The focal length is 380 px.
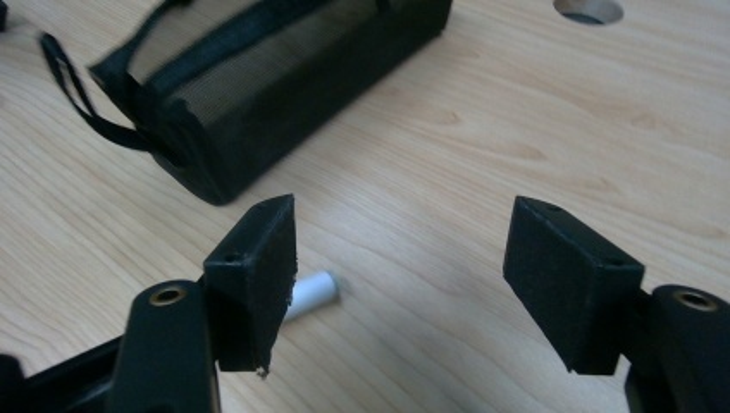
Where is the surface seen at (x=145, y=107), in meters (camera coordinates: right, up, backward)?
(-0.082, 0.037, -0.139)

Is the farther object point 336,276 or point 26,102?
point 26,102

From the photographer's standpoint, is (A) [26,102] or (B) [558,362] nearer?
(B) [558,362]

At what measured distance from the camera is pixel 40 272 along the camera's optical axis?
0.17m

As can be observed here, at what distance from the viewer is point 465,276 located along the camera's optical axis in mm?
161

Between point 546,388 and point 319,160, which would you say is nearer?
point 546,388

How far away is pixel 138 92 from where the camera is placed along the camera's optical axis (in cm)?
13.8

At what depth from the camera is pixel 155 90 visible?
0.14 metres

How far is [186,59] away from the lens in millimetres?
138

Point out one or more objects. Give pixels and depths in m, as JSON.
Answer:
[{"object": "pouch", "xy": [259, 78], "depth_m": 0.155}]

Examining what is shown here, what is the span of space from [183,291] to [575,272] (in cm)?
7.4

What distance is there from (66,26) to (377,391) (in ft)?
1.12

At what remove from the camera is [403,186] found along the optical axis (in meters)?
0.19

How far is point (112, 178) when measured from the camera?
0.20 metres

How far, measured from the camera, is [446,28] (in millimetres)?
269

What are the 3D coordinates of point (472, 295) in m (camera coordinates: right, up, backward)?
(0.045, -0.037, -0.156)

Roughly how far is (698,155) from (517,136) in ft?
0.31

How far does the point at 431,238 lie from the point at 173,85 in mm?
122
